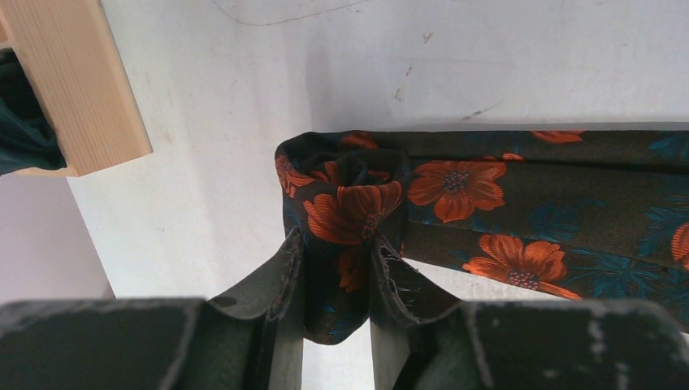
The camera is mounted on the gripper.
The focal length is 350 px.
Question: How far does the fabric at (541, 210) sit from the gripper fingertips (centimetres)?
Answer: 8.3 cm.

